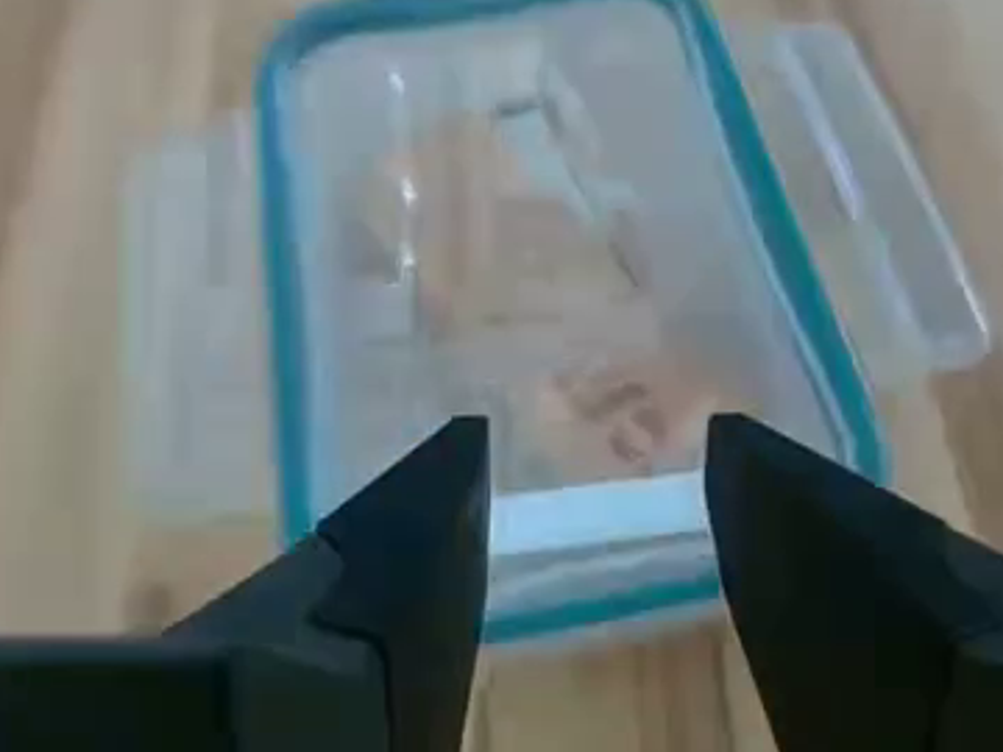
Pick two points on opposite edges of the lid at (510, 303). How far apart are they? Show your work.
True span ≈ 16.3 cm
Edges: (271, 343), (807, 254)
Apparent span = √((807 − 271)² + (343 − 254)²) = 543 px
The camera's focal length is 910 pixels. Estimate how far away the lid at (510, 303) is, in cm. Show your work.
Depth = focal length × true span ÷ apparent span = 910 × 16.3 ÷ 543 = 27.3 cm
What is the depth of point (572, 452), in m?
0.243
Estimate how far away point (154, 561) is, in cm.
23.7
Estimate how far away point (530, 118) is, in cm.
30.1
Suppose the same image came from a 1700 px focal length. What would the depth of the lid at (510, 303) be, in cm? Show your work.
Depth = focal length × true span ÷ apparent span = 1700 × 16.3 ÷ 543 = 51.0 cm
